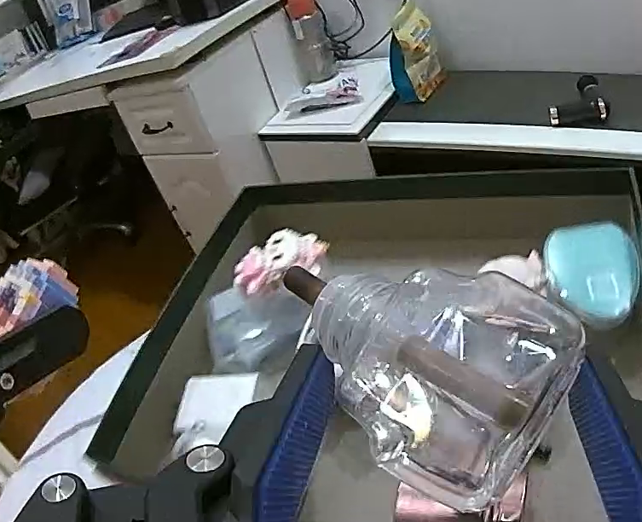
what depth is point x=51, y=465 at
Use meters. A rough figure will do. roughly 0.32 meters
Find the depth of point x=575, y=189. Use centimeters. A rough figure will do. roughly 30 centimeters
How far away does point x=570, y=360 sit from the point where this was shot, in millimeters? roughly 102 millimeters
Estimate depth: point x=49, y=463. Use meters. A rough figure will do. roughly 0.33 meters
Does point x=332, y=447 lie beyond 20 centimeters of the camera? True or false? true
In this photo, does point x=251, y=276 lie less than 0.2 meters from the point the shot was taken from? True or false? false
